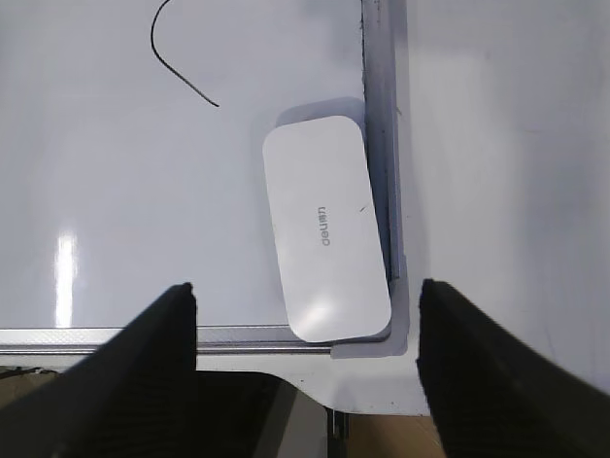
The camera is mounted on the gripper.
Input: Depth estimate for the eraser at [326, 228], please. Measure in inches. Digits only.
Output: 11.2
Input: Can you tell how far the surface at [157, 199] is from the camera? Measure in inches. Digits only.
Output: 13.0
Input: Give me the depth of the surface at [378, 408]. Measure in inches. Digits only.
Output: 12.7
Input: i need the depth for the surface at [446, 67]
Measure in inches. Digits only.
Output: 12.4
Input: Now determine: the surface at [539, 194] or the surface at [462, 438], which is farther from the camera?
Output: surface at [539, 194]
Input: farther from camera: the surface at [392, 215] than the surface at [175, 409]? Reply YES or NO.
Output: YES
Input: I need the actual distance from the surface at [446, 67] to the surface at [392, 215], not the on-screen one. Measure in inches. Digits only.
Output: 4.1
